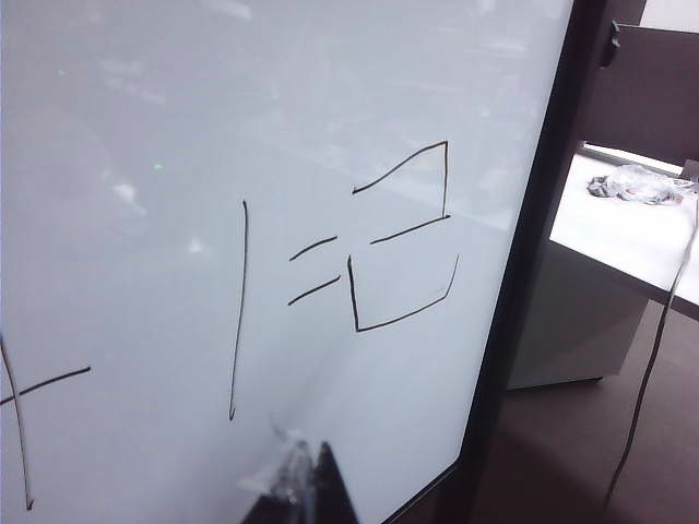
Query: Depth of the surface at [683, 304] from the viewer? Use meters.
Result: 0.765 meters.
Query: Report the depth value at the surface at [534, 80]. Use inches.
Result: 14.2 inches.
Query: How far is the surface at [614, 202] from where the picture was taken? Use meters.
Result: 1.119 meters.
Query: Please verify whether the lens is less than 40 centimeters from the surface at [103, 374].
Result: Yes.
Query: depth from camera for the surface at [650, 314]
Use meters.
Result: 2.166 meters.
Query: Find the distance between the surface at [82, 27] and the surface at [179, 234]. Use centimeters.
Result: 8.2 centimeters.
